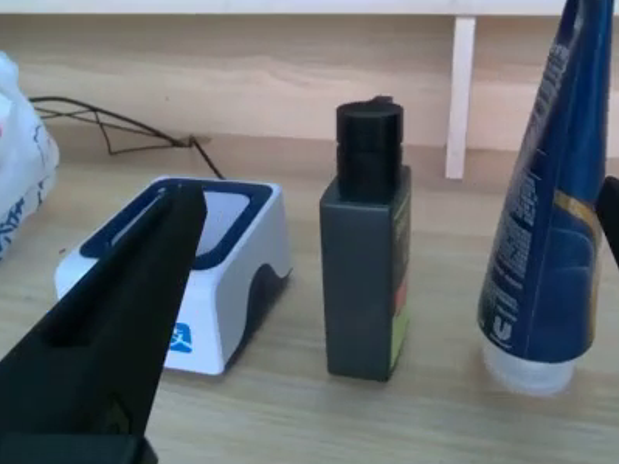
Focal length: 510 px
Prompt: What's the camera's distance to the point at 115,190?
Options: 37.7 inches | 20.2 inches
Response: 20.2 inches

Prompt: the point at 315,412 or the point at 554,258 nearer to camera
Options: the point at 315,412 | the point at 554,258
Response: the point at 554,258

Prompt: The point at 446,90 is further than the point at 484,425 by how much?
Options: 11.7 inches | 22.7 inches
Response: 11.7 inches

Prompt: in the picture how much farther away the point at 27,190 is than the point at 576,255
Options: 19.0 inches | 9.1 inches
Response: 9.1 inches

